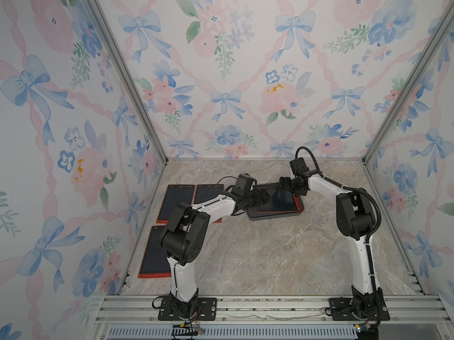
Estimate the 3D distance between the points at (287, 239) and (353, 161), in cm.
64.4
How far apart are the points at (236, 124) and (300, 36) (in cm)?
46.8
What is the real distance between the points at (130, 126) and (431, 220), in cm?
130.0
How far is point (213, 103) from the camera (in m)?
1.006
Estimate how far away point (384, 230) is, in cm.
96.2
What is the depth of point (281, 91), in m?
0.954
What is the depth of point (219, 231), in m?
0.951
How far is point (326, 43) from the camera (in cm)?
81.3
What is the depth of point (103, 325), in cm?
72.8
